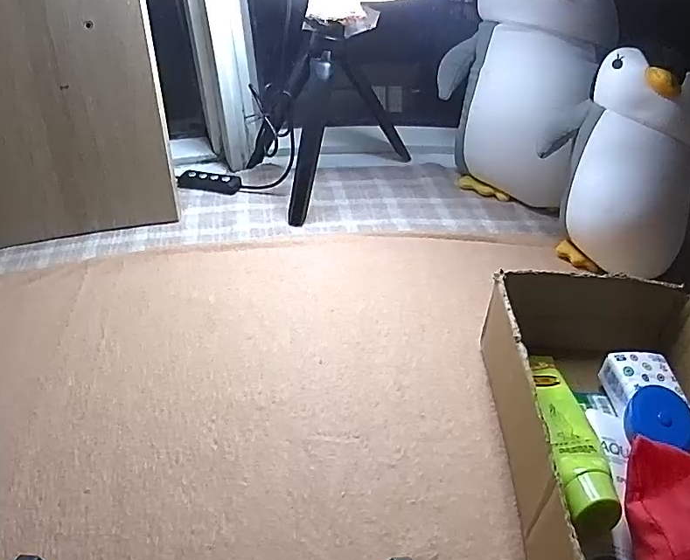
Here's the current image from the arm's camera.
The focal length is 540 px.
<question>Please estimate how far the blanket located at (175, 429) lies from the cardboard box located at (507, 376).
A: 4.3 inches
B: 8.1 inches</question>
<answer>B</answer>
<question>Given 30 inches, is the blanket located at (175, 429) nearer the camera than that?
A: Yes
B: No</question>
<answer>A</answer>
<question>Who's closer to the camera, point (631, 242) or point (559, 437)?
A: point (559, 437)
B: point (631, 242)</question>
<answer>A</answer>
